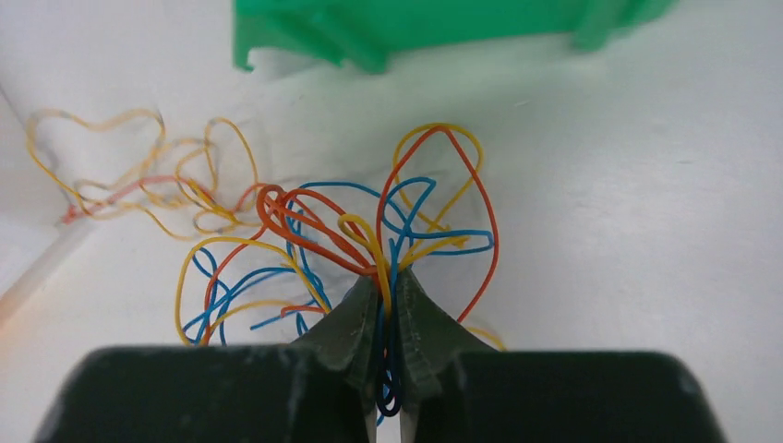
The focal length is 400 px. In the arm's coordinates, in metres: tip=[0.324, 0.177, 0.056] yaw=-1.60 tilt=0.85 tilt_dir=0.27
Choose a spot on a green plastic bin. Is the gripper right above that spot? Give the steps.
Green plastic bin: at (335, 29)
Going straight down, the gripper lands at: (411, 256)
Gap right in the image: about -0.006 m
Gap up in the image: about 0.081 m
Image right, in the arm's axes = (cos(yaw), sin(yaw)) = (cos(-1.60), sin(-1.60)) = (-0.029, -1.000)
Image up, in the arm's axes = (-sin(yaw), cos(yaw)) = (1.000, -0.029)
Move = gap right * image right + gap up * image up = -0.006 * (-0.029, -1.000) + 0.081 * (1.000, -0.029) = (0.081, 0.004) m
New position = tip + move = (0.324, 0.177) + (0.081, 0.004) = (0.405, 0.181) m
Length of the move = sqrt(0.081^2 + 0.004^2) = 0.081 m
Lined up (within 0.02 m)? 0.081 >= 0.02, so no
